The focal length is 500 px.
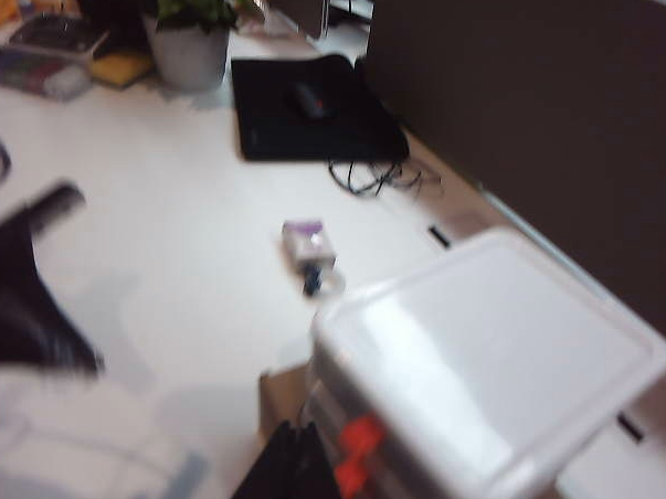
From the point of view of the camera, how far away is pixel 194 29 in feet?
2.780

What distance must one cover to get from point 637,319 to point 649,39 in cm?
33.0

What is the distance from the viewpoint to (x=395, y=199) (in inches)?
30.72

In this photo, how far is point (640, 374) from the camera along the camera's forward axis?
0.264m

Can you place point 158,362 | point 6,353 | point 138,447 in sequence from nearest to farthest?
point 6,353
point 138,447
point 158,362

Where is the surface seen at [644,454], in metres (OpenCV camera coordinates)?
(0.319, 0.210, 0.507)

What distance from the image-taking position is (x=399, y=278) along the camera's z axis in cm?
29.6

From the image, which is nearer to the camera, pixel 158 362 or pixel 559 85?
pixel 158 362

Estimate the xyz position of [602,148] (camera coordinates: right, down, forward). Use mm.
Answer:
(319, -120, 589)

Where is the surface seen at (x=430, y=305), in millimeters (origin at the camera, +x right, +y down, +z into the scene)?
(56, 32, 287)

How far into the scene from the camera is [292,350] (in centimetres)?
55.5

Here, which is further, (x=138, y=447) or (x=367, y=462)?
(x=138, y=447)

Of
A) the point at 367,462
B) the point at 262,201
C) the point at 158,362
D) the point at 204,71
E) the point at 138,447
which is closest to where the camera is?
the point at 367,462

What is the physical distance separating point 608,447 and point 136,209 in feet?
2.095

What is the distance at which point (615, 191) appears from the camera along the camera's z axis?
591 mm

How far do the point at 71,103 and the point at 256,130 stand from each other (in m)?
0.332

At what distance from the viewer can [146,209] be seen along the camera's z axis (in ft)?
2.308

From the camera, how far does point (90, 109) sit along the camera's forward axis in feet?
2.876

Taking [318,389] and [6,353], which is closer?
[6,353]

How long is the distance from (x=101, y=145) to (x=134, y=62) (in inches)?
10.01

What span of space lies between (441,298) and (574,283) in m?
0.090

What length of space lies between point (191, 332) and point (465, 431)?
391 mm

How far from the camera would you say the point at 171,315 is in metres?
0.574
